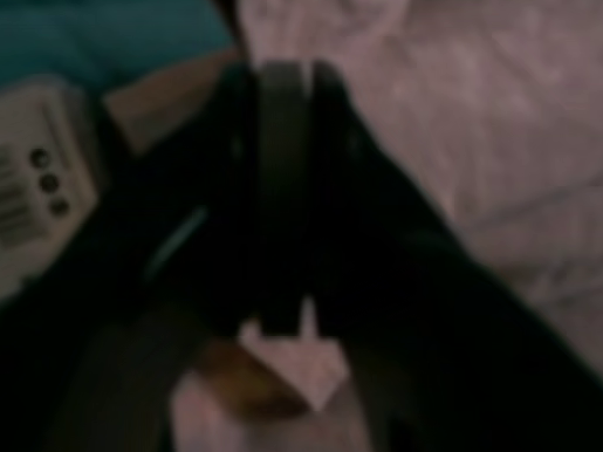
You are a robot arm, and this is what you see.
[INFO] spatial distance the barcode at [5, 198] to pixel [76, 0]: 5.4 cm
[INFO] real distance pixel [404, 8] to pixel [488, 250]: 6.5 cm
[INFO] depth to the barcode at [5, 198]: 14.9 cm
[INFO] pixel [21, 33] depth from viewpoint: 15.6 cm
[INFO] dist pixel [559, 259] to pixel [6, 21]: 15.6 cm
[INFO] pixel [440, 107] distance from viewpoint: 16.1 cm
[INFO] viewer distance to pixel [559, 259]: 17.2 cm
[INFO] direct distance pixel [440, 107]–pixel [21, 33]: 10.9 cm
